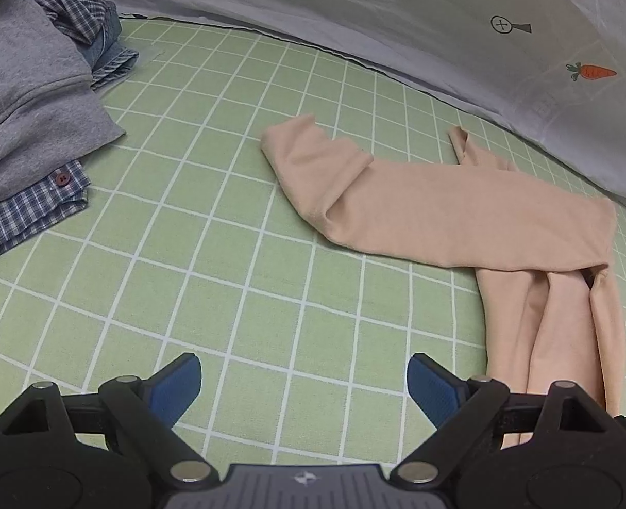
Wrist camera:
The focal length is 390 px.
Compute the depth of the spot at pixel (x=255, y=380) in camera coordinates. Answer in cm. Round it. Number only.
21
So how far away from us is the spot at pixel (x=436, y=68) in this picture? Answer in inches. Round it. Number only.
17
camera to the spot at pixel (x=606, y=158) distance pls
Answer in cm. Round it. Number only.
46
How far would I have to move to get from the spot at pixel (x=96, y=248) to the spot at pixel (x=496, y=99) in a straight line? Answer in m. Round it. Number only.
0.50
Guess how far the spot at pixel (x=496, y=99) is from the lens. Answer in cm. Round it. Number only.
46
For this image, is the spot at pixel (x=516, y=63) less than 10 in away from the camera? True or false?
false
